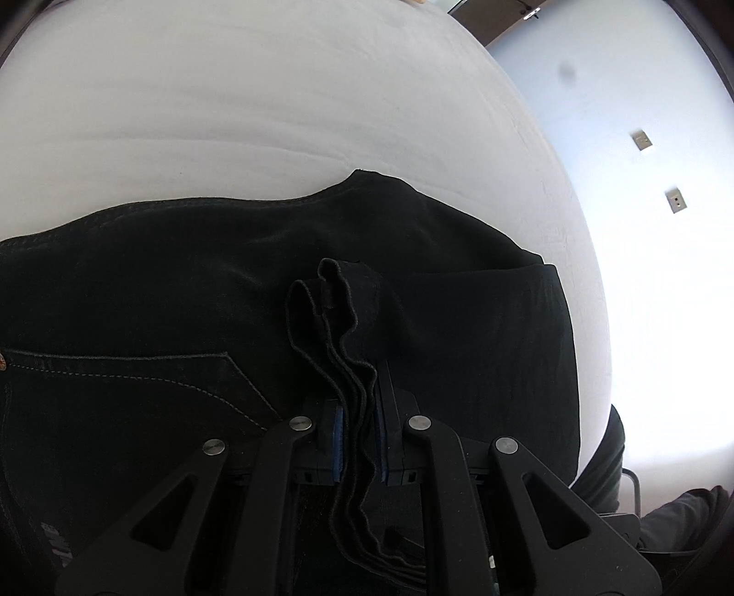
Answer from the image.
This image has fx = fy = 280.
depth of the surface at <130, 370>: 9.4 centimeters
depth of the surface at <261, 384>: 11.8 centimeters
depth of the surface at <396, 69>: 29.5 centimeters
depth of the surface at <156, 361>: 10.1 centimeters
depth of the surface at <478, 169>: 31.3 centimeters
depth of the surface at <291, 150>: 18.1 centimeters
